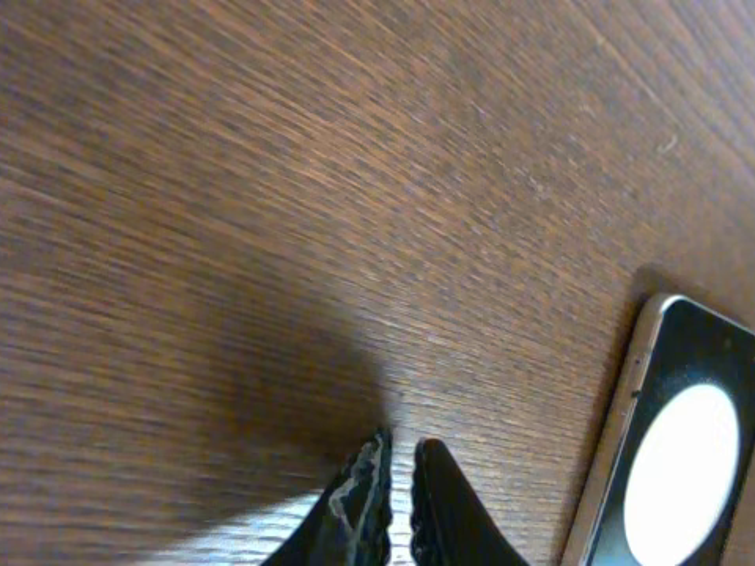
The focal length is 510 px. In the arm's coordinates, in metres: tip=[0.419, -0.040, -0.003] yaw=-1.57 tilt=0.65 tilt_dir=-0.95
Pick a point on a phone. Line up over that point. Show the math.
Phone: pixel (678, 441)
Spot straight below the gripper: (405, 464)
Offset right in the picture ≈ 0.091 m
Offset up in the picture ≈ -0.015 m (as if seen from straight overhead; perspective puts the point's pixel above the landing spot)
Picture right, in the arm's axes = (cos(yaw), sin(yaw)) = (cos(-1.57), sin(-1.57)) = (0.001, -1.000)
Picture up, in the arm's axes = (-sin(yaw), cos(yaw)) = (1.000, 0.001)
Move = offset right × picture right + offset up × picture up = 0.091 × (0.001, -1.000) + (-0.015) × (1.000, 0.001) = (-0.015, -0.091) m
Target = tip + move = (0.419, -0.040) + (-0.015, -0.091) = (0.404, -0.131) m
Distance to move = √((-0.015)² + (-0.091)²) = 0.092 m
Lined up already (within 0.02 m)? 0.092 ≥ 0.02, so no
